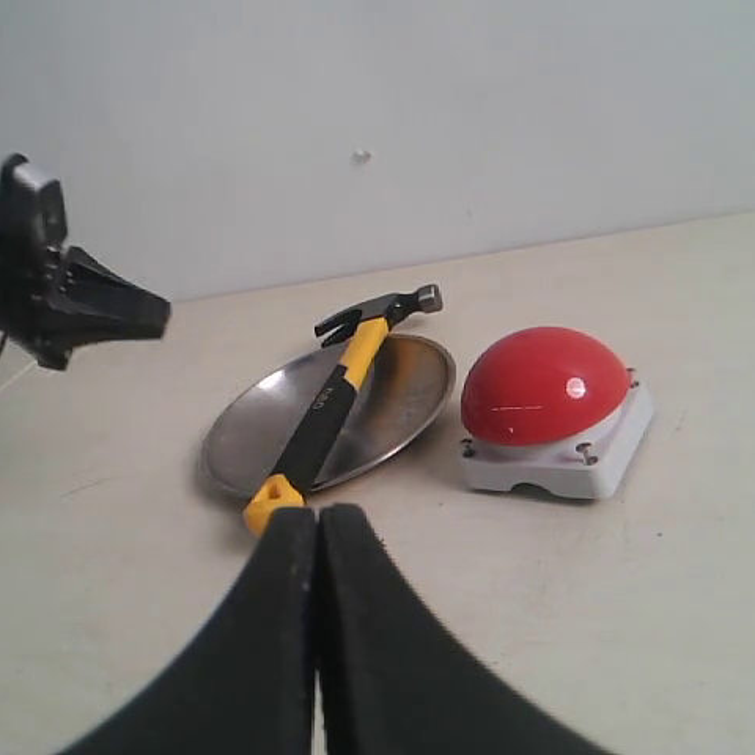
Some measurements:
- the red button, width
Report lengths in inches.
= 3.4
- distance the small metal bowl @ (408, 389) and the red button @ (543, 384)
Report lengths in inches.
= 7.0
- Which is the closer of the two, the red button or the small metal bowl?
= red button
